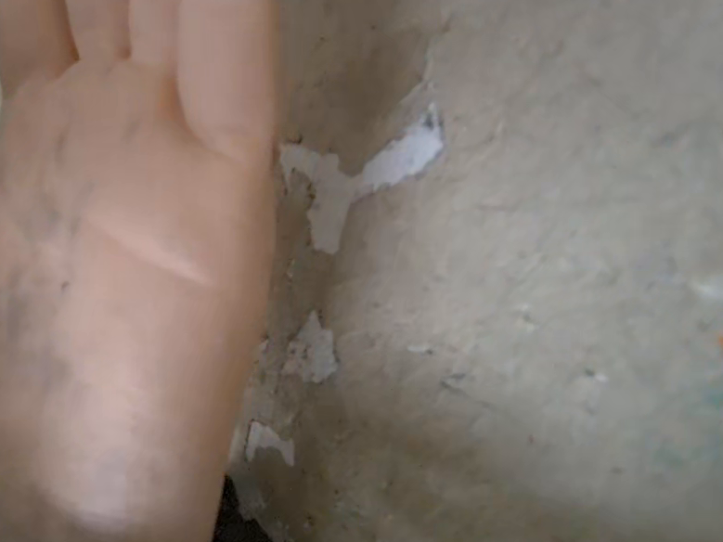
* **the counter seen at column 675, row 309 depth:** 0.095 meters.
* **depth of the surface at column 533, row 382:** 0.104 meters.
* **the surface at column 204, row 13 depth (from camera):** 0.101 meters.
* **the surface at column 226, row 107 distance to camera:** 0.101 meters.
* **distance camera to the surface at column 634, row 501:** 0.094 meters.
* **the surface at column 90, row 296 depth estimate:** 0.095 meters.
